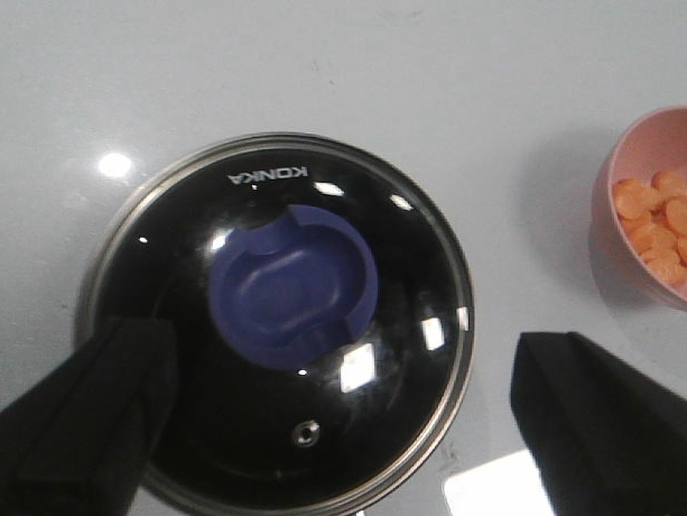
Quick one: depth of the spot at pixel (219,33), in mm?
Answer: About 382 millimeters
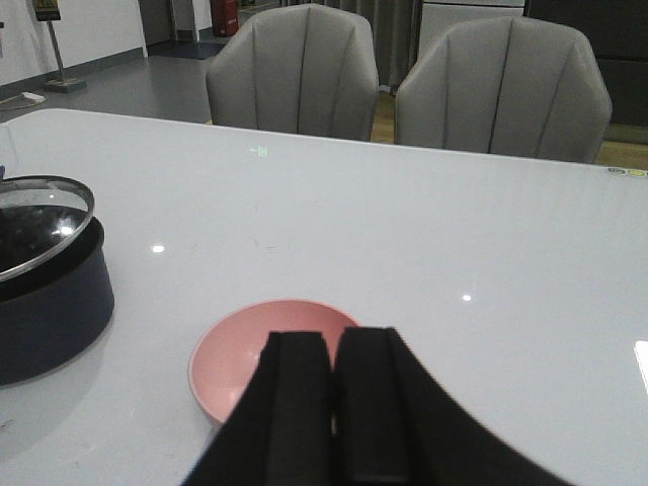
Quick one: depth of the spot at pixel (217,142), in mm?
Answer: About 910 millimeters
